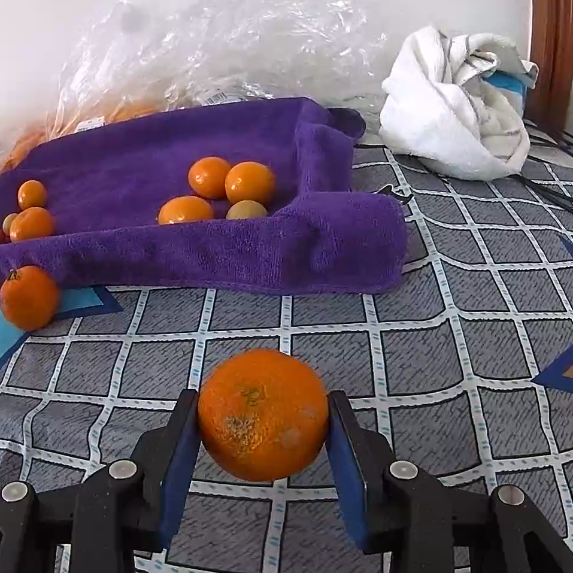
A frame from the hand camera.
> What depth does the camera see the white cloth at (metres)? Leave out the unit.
0.219
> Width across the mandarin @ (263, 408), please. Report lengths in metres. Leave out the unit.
0.038
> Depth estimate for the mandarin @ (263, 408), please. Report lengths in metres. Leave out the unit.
0.099
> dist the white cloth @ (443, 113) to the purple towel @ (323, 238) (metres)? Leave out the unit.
0.153
